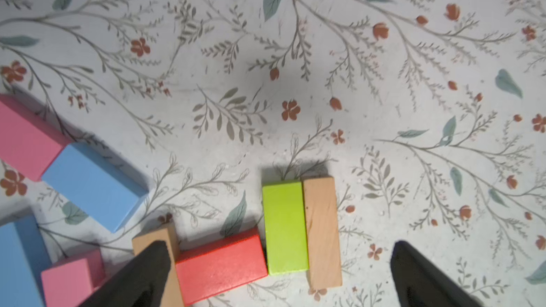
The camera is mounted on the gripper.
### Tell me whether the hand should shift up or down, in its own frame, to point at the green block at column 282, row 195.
It's down.

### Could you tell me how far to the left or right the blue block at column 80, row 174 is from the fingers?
From here, 13.6 cm left.

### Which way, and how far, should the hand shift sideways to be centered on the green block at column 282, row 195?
Maybe 0.3 cm right.

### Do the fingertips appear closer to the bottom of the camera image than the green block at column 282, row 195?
Yes.

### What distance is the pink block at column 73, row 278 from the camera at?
I'd estimate 15.5 cm.

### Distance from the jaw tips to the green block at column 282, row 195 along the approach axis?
7.0 cm ahead.

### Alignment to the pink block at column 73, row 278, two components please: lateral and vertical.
Roughly 13.6 cm left and 7.1 cm down.

